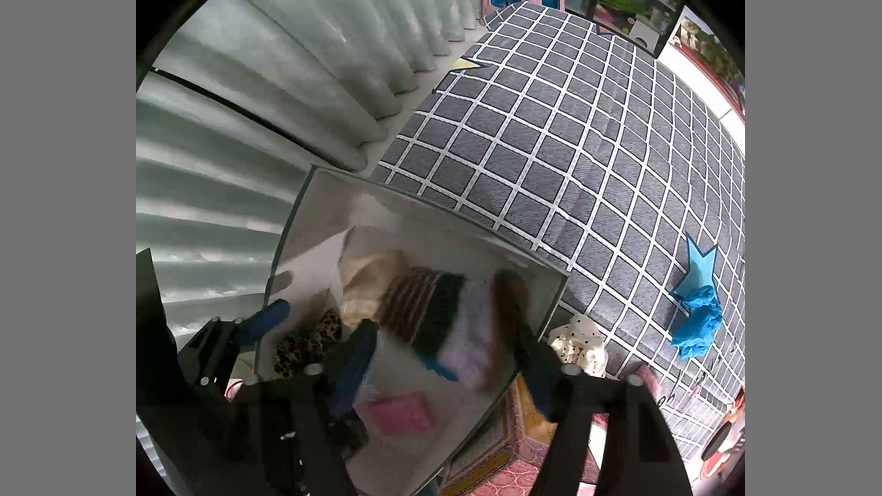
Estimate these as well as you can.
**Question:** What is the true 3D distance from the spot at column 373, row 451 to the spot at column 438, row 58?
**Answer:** Approx. 133.0 cm

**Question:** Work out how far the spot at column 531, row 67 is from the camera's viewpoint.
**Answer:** Approx. 20.9 cm

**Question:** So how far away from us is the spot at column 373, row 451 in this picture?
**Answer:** Approx. 20.6 cm

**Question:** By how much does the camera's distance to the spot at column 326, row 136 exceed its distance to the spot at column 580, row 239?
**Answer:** Approx. 41.5 cm

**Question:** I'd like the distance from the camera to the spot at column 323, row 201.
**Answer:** Approx. 18.5 cm

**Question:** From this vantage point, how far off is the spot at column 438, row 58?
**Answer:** Approx. 80.5 cm

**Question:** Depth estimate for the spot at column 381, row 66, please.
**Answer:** Approx. 61.3 cm

